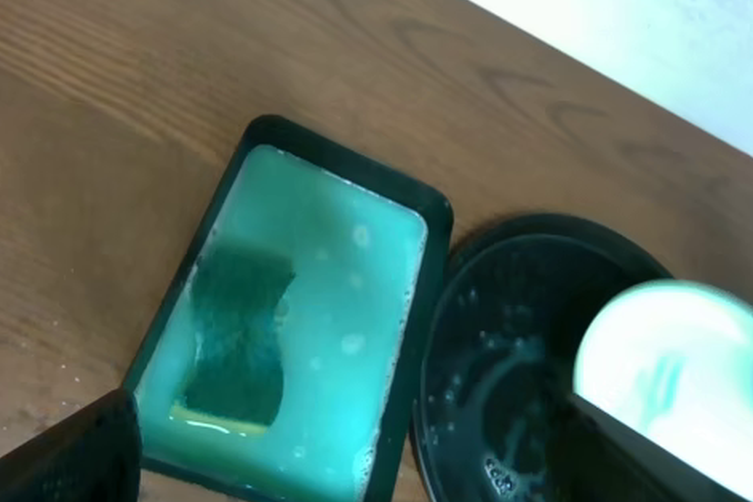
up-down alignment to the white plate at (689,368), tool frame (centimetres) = down: 20.5
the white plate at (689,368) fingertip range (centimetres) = 42.8
